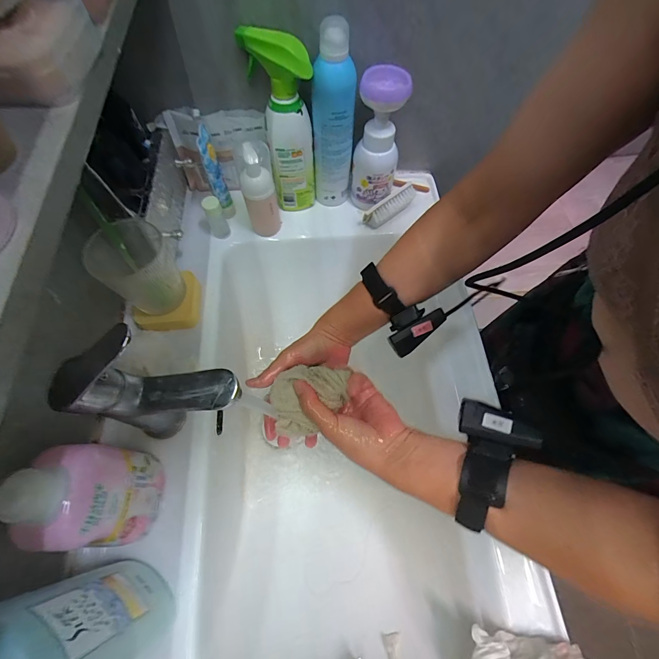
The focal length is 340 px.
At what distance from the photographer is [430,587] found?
0.414 m

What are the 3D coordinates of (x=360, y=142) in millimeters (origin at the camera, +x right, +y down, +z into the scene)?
(46, -274, 500)

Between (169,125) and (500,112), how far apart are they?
49.7 centimetres

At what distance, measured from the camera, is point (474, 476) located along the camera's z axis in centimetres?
29.5

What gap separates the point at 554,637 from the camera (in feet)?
1.100

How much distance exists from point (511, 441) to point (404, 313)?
0.541 ft

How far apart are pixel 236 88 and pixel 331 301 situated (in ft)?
1.132

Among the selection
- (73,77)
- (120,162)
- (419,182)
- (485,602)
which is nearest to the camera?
(73,77)

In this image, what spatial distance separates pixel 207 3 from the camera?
456mm

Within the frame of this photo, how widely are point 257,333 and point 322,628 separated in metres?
0.421

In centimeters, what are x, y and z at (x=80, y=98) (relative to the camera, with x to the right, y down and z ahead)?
(-15.9, -14.8, 21.8)

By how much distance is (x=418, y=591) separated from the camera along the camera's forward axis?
413mm

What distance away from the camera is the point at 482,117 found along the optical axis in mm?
524

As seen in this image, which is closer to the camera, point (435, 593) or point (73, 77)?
point (73, 77)

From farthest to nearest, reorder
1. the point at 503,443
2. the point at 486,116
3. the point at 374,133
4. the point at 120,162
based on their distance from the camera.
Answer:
the point at 486,116
the point at 374,133
the point at 120,162
the point at 503,443

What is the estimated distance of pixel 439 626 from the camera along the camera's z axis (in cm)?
37.5

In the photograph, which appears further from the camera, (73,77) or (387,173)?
(387,173)

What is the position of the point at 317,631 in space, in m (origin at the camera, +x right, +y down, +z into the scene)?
(-0.014, 0.345, 0.388)

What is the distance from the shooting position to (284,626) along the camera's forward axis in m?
0.396

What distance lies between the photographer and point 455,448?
319 millimetres

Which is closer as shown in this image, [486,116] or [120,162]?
[120,162]

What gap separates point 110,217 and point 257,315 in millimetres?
254

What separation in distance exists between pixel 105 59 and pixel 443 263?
0.335 m
